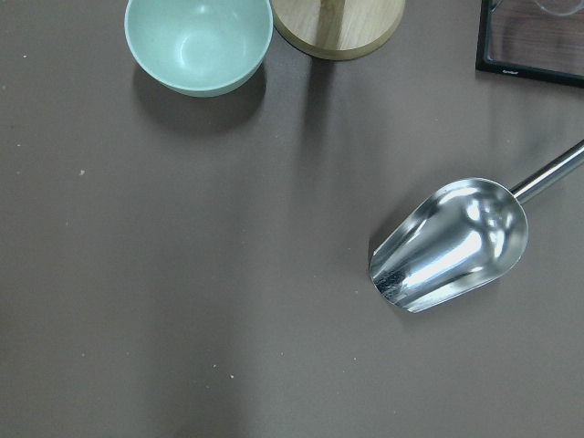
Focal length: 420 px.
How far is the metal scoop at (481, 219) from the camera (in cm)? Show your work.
Physical size ≈ 9.3 cm
Edges: (464, 180), (505, 272)
Size in the image = √((505 - 464)² + (272 - 180)²) = 101 px
Depth = focal length · physical size / size in the image = 420 · 9.3 / 101 = 38.7 cm
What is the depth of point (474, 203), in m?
0.40
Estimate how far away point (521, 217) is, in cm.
38.7
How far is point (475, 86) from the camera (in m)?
0.45
